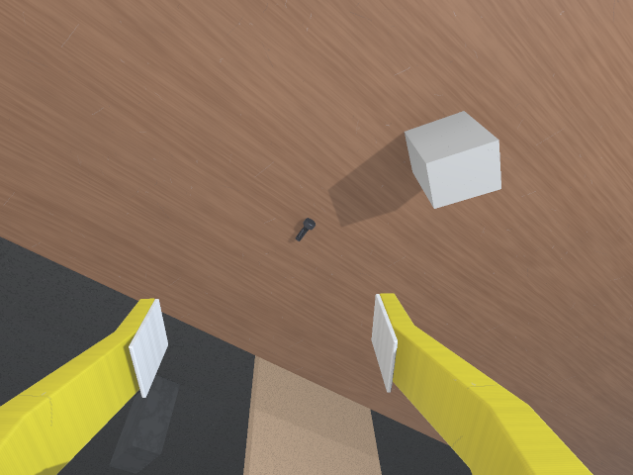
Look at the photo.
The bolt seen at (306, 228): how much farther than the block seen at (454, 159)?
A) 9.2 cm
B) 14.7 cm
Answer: A) 9.2 cm
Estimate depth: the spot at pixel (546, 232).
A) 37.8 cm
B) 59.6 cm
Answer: A) 37.8 cm
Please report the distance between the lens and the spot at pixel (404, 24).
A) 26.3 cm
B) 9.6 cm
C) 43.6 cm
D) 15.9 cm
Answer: A) 26.3 cm
